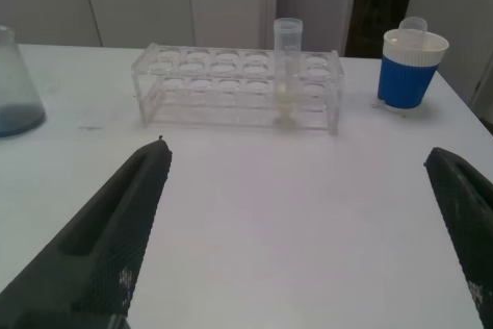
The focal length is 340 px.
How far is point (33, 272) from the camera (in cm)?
6.9
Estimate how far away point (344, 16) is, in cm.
115.7
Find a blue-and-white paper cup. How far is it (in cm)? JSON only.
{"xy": [414, 47], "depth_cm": 40.4}
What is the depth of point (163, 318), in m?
0.236
